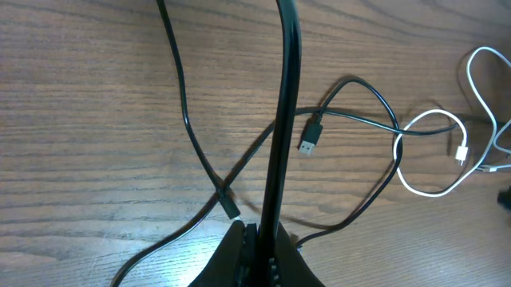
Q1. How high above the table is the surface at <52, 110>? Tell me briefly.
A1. Measured up from the table, the surface at <52, 110> is at 0.0 cm.

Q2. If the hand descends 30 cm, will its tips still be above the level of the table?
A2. Nope.

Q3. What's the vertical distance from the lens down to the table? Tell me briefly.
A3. The lens's height over the table is 24.2 cm.

